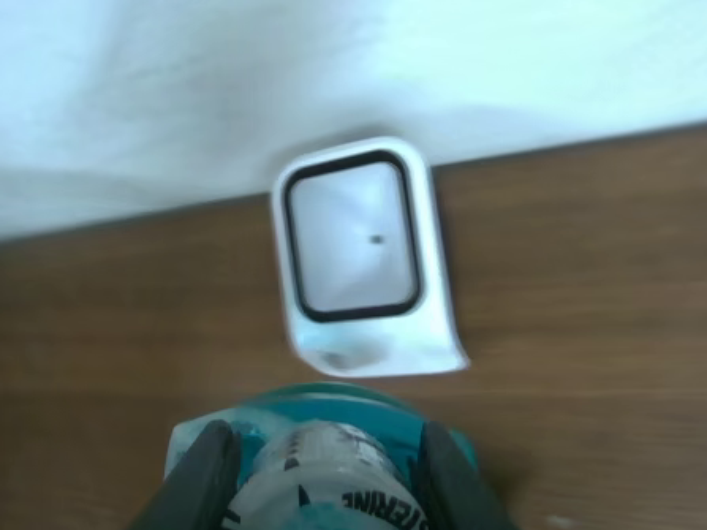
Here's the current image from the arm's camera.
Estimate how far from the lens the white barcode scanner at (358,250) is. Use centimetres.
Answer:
27.3
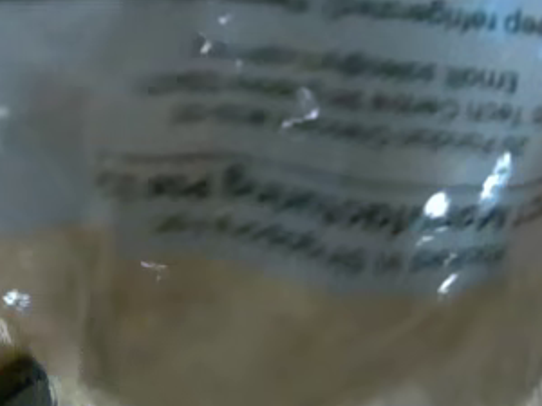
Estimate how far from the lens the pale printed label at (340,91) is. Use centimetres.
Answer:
8.3
